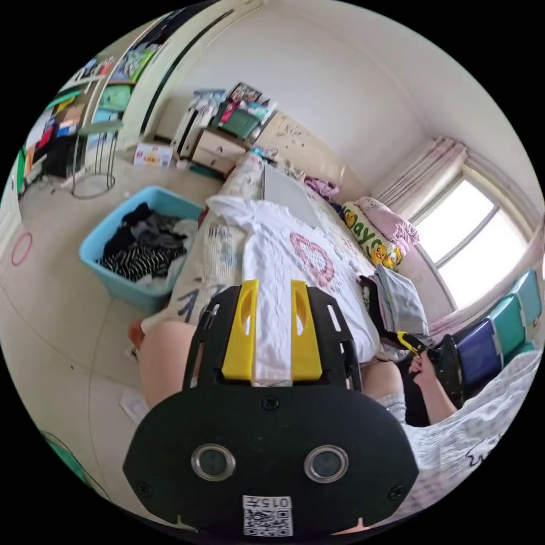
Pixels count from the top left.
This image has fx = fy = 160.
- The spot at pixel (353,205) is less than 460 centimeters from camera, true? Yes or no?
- yes
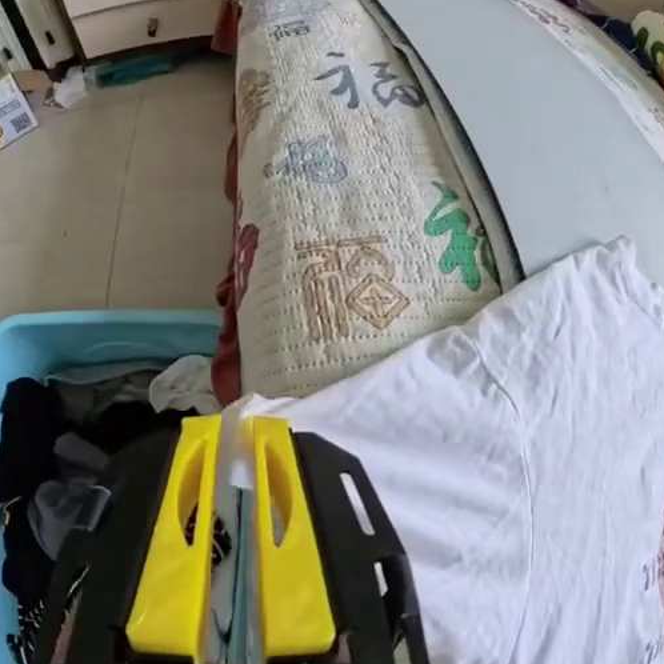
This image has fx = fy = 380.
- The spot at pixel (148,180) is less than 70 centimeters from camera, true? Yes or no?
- no
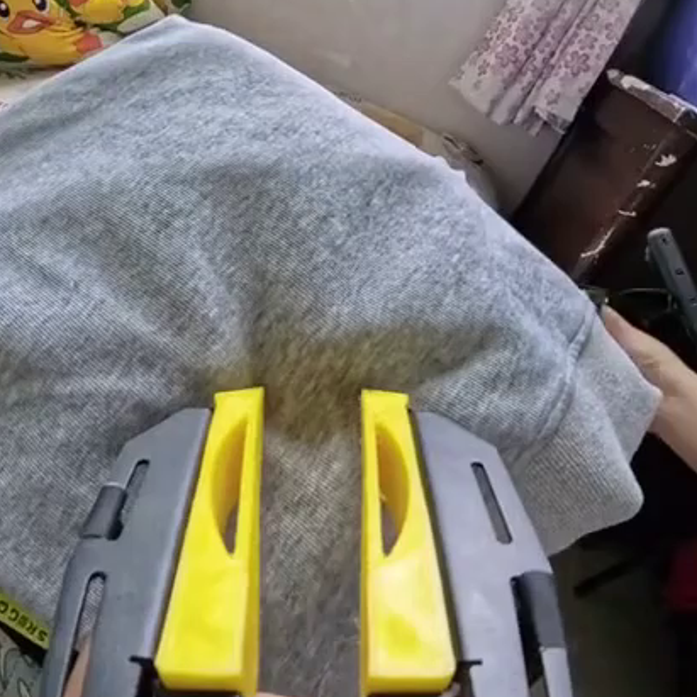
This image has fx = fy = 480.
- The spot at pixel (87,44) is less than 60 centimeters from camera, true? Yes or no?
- no
